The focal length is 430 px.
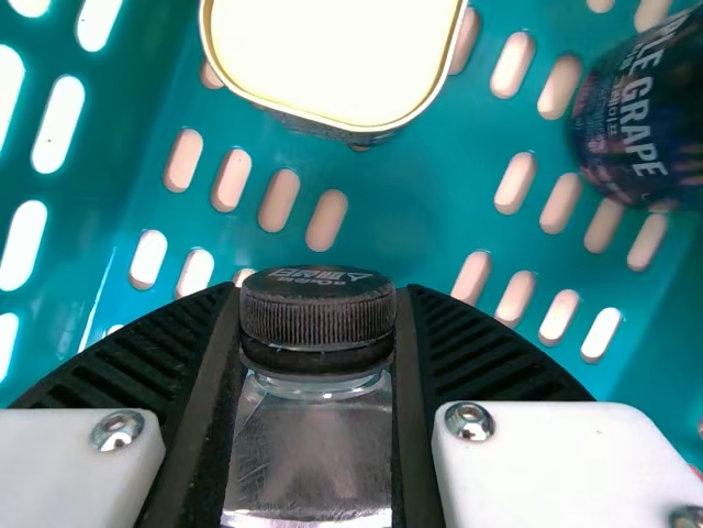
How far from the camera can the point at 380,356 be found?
0.340 ft

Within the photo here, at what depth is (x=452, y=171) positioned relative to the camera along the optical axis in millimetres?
149

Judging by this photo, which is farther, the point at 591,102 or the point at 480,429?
the point at 591,102

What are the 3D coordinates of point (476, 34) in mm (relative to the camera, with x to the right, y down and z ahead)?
(42, -75, 143)

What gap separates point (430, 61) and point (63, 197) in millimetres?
107

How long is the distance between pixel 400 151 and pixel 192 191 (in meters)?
0.073

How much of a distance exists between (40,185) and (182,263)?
0.166ft

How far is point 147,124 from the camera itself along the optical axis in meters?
0.142

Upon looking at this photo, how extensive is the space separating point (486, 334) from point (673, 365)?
107mm

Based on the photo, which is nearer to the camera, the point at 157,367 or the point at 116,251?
the point at 157,367

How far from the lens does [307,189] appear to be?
15.0cm

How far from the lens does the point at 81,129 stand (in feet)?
0.387

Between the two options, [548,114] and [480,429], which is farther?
[548,114]

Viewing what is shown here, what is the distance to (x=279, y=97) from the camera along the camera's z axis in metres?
0.096

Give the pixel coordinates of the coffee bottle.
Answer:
(308, 451)

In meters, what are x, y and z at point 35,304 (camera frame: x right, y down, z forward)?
(-0.095, 0.014, 0.128)

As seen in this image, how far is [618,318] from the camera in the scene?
157 millimetres

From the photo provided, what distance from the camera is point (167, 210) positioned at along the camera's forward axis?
0.149 meters
